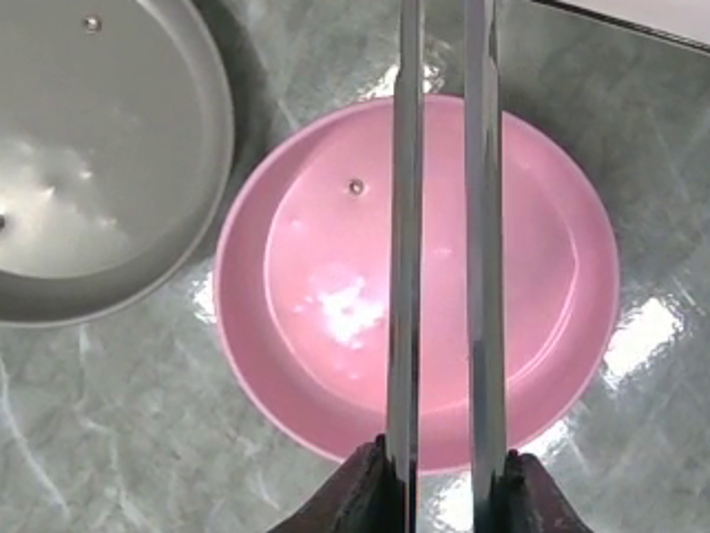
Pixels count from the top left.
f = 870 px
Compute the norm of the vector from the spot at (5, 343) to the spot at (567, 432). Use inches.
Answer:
Looks like 7.3 in.
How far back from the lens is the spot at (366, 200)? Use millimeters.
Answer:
The camera is 256 mm from the spot at (366, 200).
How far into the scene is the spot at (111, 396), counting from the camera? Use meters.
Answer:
Approximately 0.299 m.
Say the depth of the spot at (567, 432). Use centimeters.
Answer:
Depth: 27.3 cm.
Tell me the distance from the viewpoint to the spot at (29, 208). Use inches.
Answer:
10.9 in or so.
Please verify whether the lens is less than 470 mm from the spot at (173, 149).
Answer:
yes
